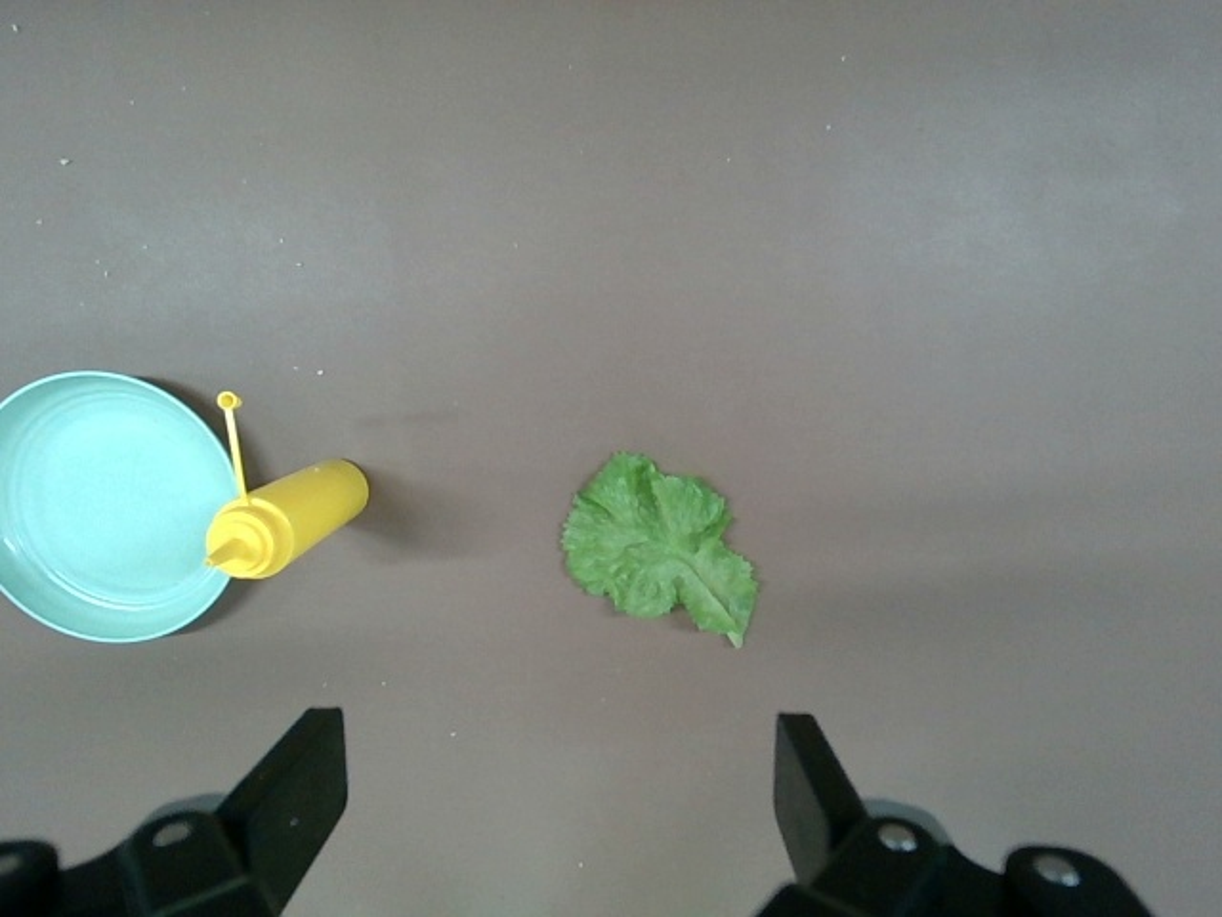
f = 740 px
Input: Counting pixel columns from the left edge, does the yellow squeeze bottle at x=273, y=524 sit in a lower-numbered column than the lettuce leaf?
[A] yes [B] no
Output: A
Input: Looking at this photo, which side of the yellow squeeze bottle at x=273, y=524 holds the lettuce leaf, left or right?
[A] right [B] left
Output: A
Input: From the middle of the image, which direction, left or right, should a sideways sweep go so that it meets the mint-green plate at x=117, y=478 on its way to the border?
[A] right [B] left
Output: B
